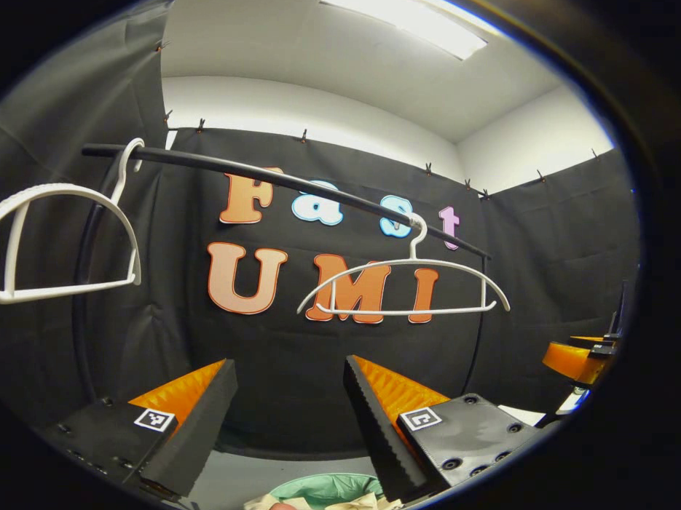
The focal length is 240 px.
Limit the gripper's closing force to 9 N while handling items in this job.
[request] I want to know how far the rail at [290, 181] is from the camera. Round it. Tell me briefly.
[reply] From where the picture was taken, the rail at [290, 181] is about 27 cm away.
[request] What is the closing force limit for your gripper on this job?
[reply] The closing force limit is 9 N.
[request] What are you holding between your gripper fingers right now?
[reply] Nothing
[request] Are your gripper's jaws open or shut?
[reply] Open
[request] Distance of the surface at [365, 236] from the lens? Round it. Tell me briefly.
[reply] The distance between the lens and the surface at [365, 236] is 105 cm.
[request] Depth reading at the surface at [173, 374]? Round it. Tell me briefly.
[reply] In this image, the depth of the surface at [173, 374] is roughly 64 cm.
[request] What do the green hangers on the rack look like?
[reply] The hangers on the rack are white, not green.
